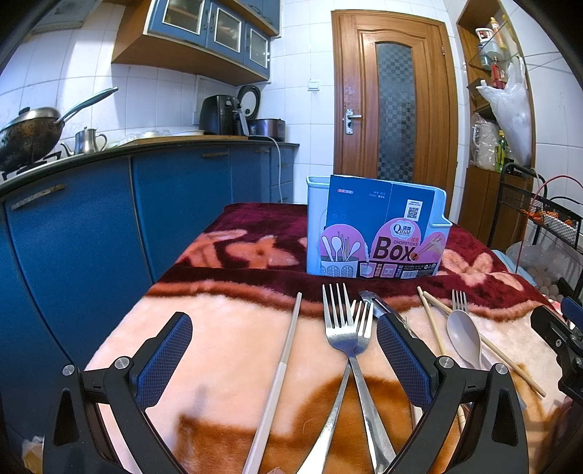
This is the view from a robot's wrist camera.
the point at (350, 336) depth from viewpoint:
0.172 metres
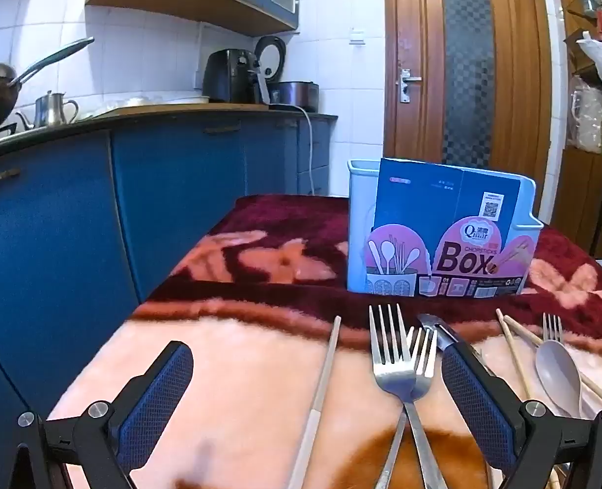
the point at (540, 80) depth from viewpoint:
0.963 metres
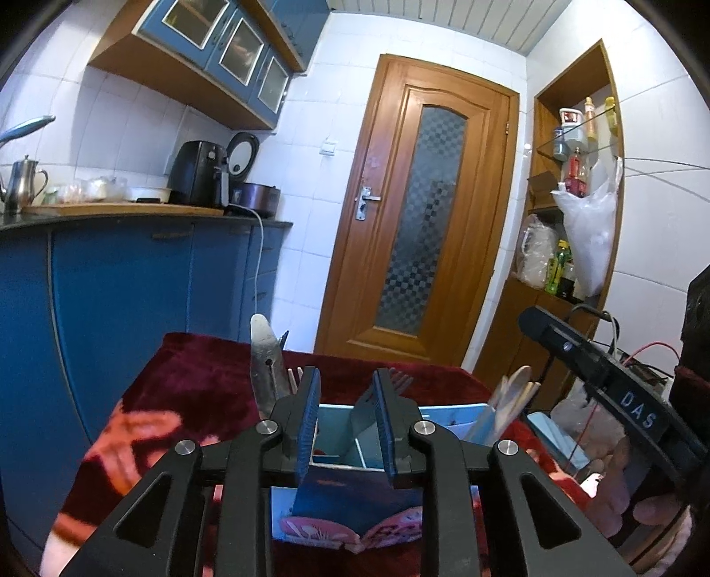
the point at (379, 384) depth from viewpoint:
0.109 metres
